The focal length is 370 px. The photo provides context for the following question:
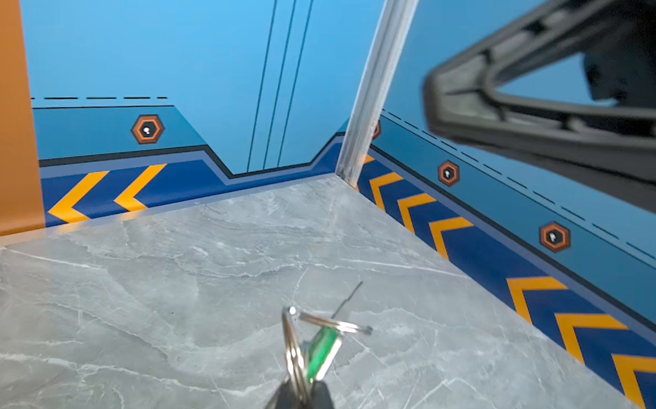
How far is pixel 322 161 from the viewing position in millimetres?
828

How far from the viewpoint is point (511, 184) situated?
25.36 inches

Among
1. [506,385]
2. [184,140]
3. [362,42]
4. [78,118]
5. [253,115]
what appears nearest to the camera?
[78,118]

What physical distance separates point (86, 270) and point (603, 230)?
27.62 inches

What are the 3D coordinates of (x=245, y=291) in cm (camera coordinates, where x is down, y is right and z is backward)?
(10.4, -10.9, -47.4)

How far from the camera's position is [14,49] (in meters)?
0.371

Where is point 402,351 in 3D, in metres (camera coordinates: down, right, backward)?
(0.169, 0.089, -0.472)

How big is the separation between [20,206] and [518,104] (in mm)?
572

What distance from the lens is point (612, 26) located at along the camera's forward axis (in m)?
0.105

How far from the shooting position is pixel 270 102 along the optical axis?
2.118 ft

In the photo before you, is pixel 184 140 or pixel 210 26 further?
pixel 184 140

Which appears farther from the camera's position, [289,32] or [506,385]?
[289,32]

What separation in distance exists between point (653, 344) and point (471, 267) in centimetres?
25.7

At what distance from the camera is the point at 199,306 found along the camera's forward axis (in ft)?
1.425

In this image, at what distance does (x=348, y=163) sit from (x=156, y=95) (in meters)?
0.460

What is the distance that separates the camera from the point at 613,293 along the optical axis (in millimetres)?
572

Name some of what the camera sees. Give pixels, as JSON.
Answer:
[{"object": "green tag", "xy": [323, 352]}]

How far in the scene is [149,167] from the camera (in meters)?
0.548
